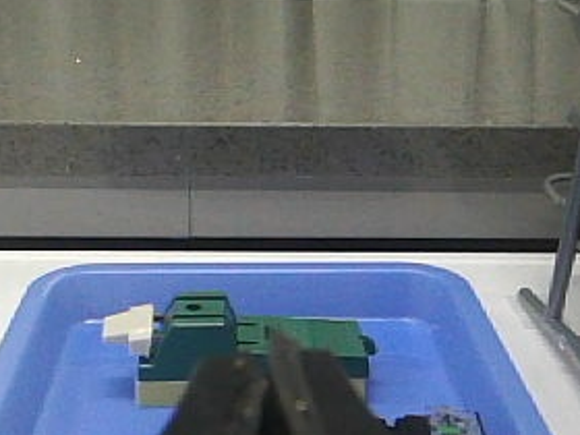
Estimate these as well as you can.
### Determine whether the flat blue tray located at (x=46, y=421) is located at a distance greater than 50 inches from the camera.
no

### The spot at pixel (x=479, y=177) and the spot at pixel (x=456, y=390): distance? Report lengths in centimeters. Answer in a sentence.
In the real scene, the spot at pixel (x=479, y=177) and the spot at pixel (x=456, y=390) are separated by 22.1 centimeters, point to point.

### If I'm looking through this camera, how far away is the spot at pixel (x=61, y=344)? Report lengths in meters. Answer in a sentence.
In this image, the depth of the spot at pixel (x=61, y=344) is roughly 0.586 meters.

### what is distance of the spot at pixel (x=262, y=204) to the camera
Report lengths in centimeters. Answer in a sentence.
In camera coordinates, the spot at pixel (x=262, y=204) has a depth of 73.4 centimeters.

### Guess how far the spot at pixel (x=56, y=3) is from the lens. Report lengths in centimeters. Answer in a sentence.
The spot at pixel (x=56, y=3) sits 118.8 centimeters from the camera.

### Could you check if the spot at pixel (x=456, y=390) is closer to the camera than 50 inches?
yes

